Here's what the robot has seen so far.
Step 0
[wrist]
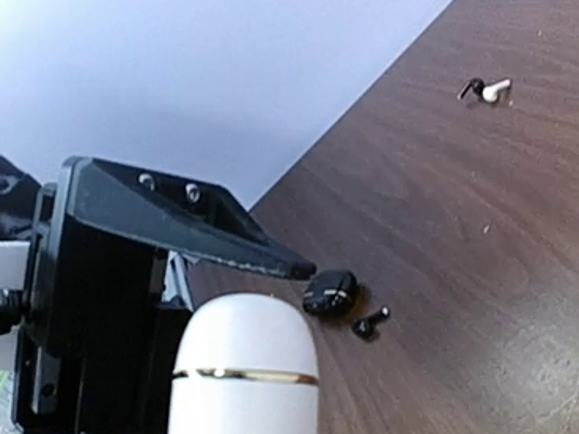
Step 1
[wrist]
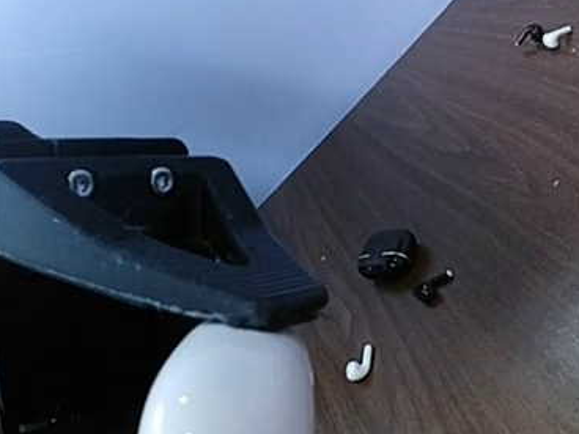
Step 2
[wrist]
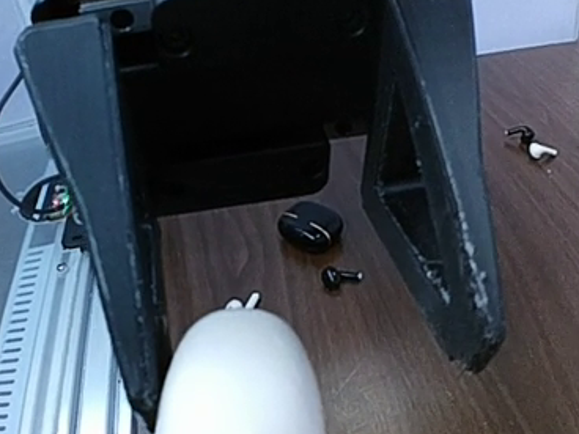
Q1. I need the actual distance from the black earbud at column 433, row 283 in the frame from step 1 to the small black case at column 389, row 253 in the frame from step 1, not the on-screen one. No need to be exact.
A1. It's about 47 mm.

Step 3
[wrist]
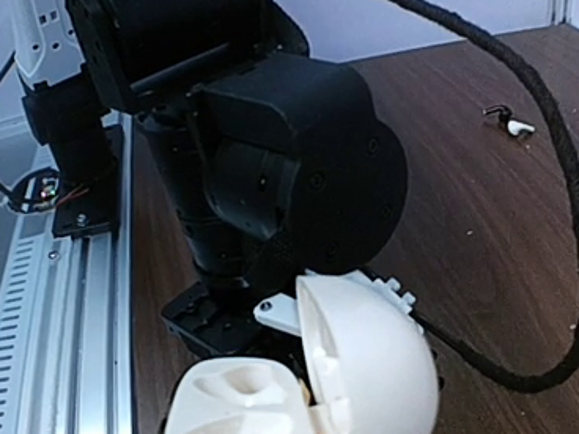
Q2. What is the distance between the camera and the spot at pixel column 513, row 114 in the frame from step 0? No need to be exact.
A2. It's roughly 478 mm from the lens.

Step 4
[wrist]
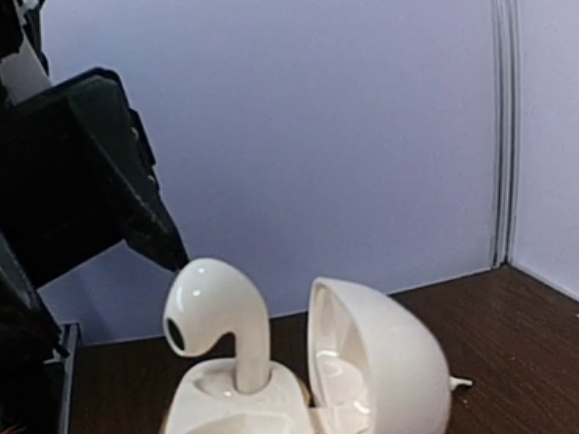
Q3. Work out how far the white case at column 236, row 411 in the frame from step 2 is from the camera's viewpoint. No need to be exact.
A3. The white case at column 236, row 411 in the frame from step 2 sits about 58 mm away.

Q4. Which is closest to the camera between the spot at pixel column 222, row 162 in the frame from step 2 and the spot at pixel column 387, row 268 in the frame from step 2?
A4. That's the spot at pixel column 222, row 162 in the frame from step 2.

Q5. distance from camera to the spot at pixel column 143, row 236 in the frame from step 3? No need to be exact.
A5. Depth: 481 mm.

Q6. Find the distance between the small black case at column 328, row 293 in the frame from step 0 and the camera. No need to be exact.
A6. It's roughly 470 mm from the lens.

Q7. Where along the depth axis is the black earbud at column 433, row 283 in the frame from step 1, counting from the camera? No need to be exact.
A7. Looks like 401 mm.

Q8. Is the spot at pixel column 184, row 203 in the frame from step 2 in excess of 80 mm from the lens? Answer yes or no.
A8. yes

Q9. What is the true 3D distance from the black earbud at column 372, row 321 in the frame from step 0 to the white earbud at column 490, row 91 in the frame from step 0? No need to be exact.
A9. About 260 mm, straight-line.

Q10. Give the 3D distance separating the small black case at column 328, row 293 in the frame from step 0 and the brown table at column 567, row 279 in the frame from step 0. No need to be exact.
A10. Somewhere around 210 mm.

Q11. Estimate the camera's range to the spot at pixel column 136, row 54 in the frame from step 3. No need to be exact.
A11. The depth is 189 mm.

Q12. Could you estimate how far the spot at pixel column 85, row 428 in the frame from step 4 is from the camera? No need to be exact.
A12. The camera is 506 mm from the spot at pixel column 85, row 428 in the frame from step 4.

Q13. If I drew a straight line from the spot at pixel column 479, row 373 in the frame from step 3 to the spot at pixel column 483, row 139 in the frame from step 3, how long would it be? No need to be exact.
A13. 286 mm or so.

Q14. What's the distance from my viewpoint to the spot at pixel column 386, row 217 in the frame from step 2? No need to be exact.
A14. I'd say 132 mm.

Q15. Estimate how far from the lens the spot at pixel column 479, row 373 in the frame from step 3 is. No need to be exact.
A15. Maybe 337 mm.

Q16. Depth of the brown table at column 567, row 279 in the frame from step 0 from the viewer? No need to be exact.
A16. 332 mm from the camera.

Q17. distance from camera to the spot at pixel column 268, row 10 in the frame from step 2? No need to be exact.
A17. Roughly 109 mm from the viewpoint.

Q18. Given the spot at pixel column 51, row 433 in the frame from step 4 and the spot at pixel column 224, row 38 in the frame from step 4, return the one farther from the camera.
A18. Farther: the spot at pixel column 224, row 38 in the frame from step 4

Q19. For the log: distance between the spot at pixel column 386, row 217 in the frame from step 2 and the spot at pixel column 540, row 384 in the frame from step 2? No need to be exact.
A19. 277 mm or so.

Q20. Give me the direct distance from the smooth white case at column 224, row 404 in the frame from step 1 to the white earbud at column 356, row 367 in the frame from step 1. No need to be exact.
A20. About 351 mm apart.

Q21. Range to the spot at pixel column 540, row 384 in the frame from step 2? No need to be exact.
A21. Roughly 333 mm from the viewpoint.

